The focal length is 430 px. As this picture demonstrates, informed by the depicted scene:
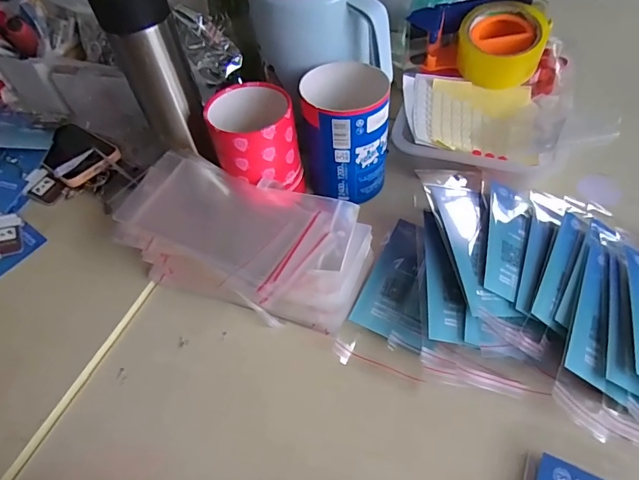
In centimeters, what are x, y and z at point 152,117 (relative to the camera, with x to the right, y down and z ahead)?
(-17.4, -12.9, 46.7)

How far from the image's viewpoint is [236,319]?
0.423 metres

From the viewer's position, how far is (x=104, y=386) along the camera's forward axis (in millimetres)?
392

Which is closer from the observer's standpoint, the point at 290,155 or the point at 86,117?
the point at 290,155

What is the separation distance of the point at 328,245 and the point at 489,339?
160 millimetres

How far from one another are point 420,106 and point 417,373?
0.994 feet

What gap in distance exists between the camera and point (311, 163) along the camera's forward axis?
0.492 meters

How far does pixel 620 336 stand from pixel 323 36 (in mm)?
394

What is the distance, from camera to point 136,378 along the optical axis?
0.396 meters

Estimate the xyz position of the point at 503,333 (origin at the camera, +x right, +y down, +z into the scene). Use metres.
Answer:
(0.155, 0.079, 0.355)

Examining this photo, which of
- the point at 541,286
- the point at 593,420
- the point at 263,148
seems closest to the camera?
the point at 593,420

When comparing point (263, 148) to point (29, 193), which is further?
point (29, 193)

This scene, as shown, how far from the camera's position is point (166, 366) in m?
0.402

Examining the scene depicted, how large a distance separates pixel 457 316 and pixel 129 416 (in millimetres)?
295

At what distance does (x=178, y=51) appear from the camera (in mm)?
432

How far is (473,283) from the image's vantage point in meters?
0.364

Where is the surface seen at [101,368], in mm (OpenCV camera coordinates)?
(-198, 118, 403)

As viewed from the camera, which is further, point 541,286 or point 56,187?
point 56,187

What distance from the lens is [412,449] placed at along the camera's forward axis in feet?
1.143

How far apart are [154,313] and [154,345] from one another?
34mm

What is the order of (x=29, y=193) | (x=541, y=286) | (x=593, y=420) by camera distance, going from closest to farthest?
(x=593, y=420) < (x=541, y=286) < (x=29, y=193)

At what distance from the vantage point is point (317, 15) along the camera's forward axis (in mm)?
448

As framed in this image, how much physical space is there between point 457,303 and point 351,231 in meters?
0.116
